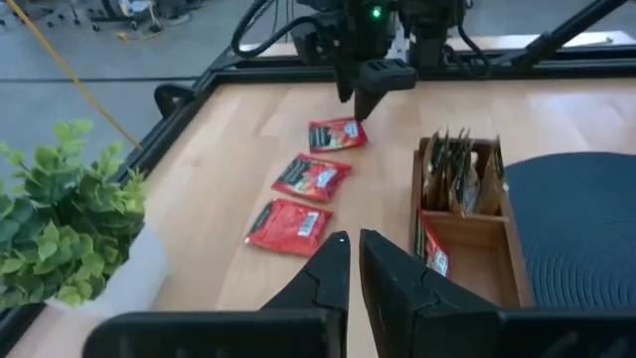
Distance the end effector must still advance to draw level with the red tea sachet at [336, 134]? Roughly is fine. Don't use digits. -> three hundred thirty-two millimetres
